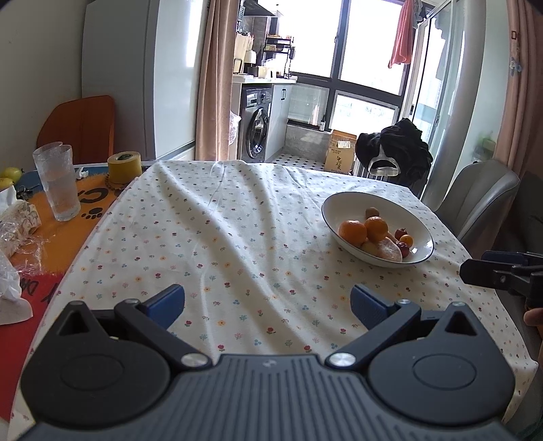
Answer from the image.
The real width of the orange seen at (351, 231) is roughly 4.4 cm.
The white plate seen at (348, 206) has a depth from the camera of 45.8 cm.
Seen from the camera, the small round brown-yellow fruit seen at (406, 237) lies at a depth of 38.8 cm.
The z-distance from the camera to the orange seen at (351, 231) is 35.2 cm.
